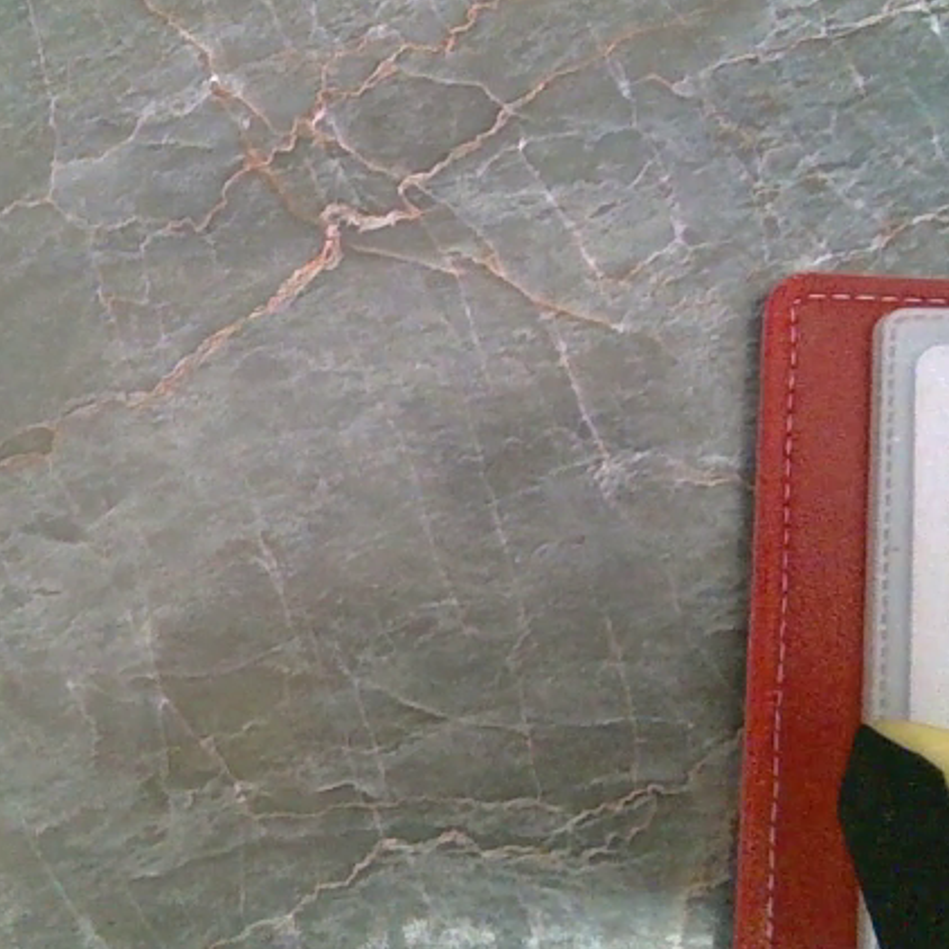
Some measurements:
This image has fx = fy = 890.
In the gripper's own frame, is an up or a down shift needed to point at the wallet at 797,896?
down
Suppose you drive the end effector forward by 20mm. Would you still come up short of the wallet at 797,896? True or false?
False.
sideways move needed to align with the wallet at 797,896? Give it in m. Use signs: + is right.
+0.05
